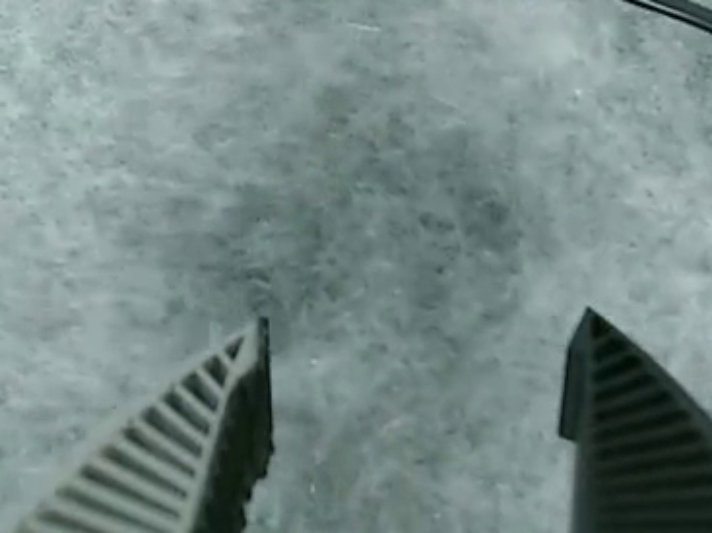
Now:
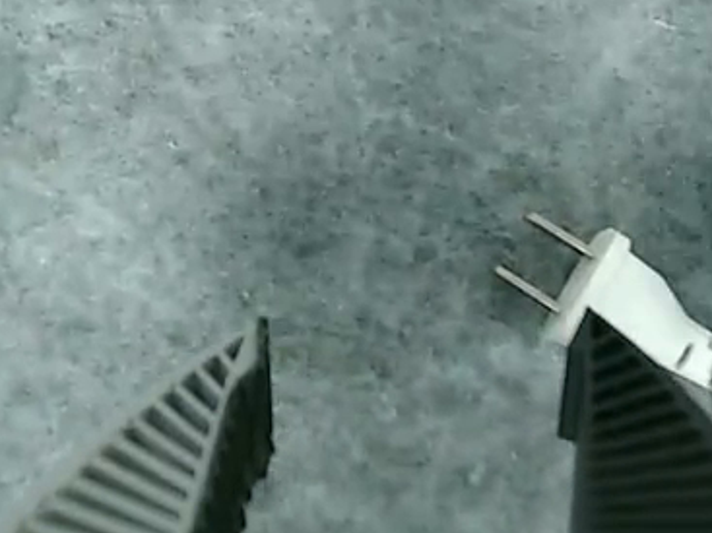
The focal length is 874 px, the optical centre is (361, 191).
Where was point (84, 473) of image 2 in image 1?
on the gripper
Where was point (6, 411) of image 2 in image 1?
out of view
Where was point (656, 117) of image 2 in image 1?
[384, 117]
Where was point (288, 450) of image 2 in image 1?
out of view
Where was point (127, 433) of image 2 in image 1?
on the gripper
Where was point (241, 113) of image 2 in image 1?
out of view
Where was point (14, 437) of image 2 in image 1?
out of view
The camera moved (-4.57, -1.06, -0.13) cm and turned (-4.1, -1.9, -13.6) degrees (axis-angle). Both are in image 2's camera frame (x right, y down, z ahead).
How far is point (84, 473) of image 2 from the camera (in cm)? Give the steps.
Same point in image 1: it moves with the camera, so can't triangulate
Estimated depth: about 9.2 cm
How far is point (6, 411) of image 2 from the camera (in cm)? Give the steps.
Same point in image 1: out of view, so can't triangulate
Estimated depth: about 15.8 cm
